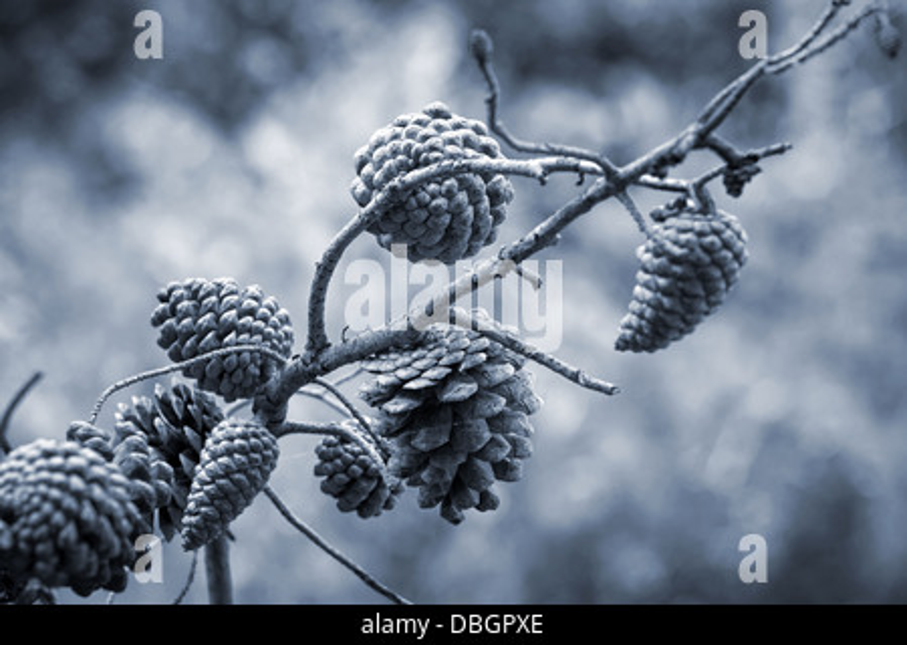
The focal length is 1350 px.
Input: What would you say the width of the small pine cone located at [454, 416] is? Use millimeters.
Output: 60mm
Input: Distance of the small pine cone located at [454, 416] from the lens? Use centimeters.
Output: 43.3cm
